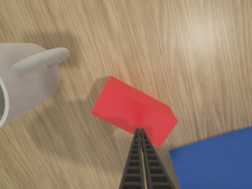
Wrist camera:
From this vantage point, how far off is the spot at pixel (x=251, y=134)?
210 mm
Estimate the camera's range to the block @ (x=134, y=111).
175 mm
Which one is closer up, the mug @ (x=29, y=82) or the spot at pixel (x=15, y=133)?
the mug @ (x=29, y=82)
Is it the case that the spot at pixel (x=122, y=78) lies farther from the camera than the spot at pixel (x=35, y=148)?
nope
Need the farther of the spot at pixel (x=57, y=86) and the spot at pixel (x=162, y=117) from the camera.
the spot at pixel (x=57, y=86)
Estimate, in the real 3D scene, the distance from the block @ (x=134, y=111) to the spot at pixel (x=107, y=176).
144 mm
